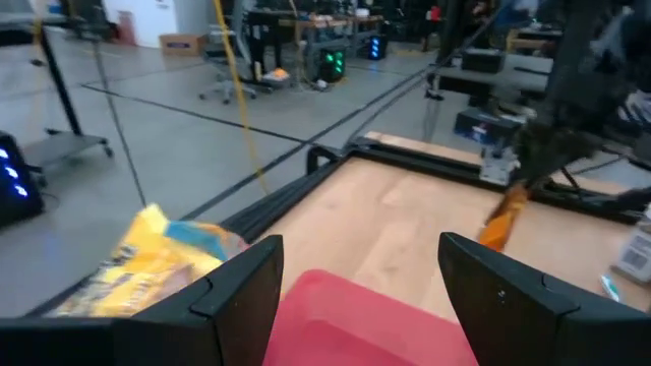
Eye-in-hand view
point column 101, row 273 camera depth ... 9.4 in
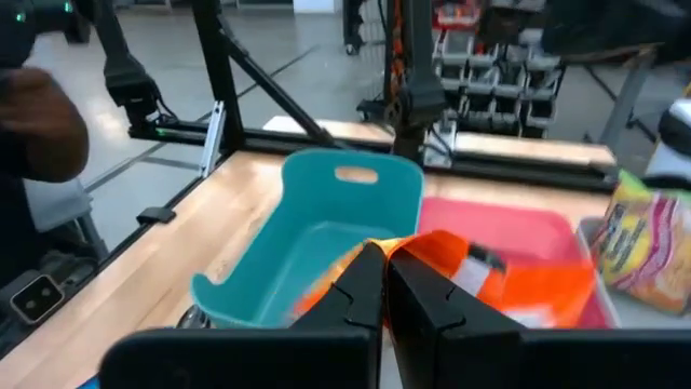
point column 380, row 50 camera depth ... 102.5 in
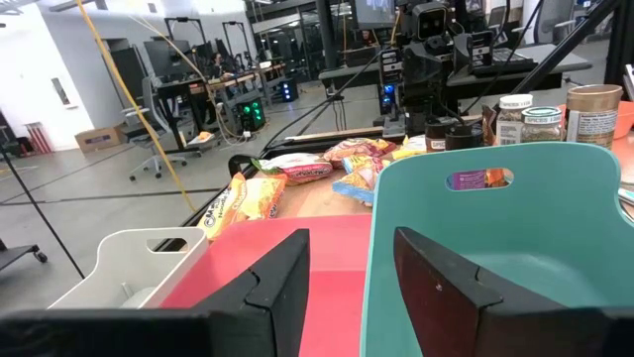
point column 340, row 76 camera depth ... 43.9 in
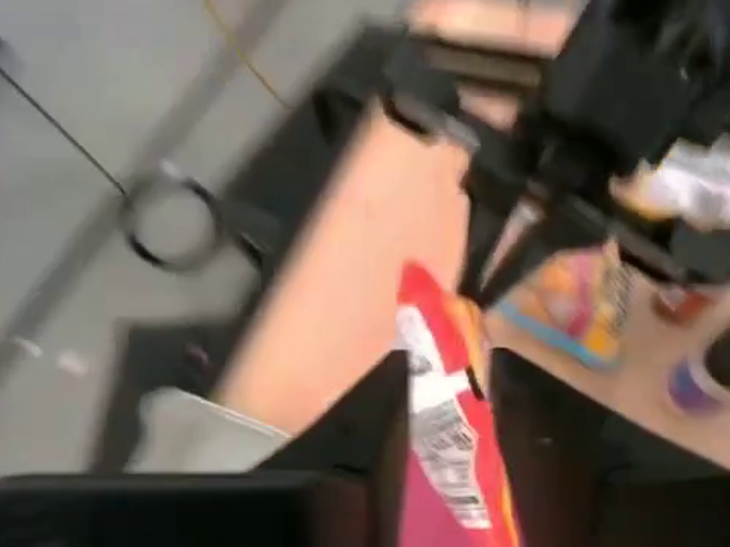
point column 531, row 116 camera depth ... 8.7 in
